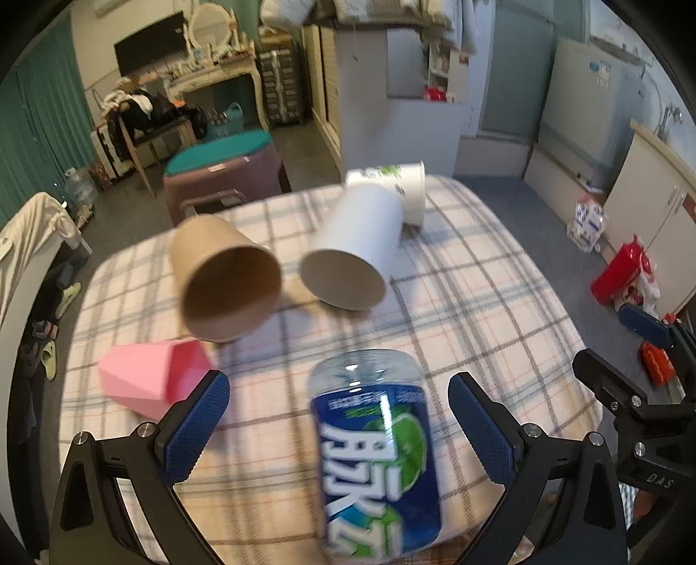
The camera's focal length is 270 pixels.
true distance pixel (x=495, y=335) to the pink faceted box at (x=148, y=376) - 27.1 cm
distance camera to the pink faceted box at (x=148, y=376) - 13.7 cm
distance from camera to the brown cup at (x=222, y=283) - 25.2 cm
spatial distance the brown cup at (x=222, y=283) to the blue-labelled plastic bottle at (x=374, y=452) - 21.5 cm
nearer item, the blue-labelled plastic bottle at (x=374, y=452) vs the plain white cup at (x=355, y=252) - the blue-labelled plastic bottle
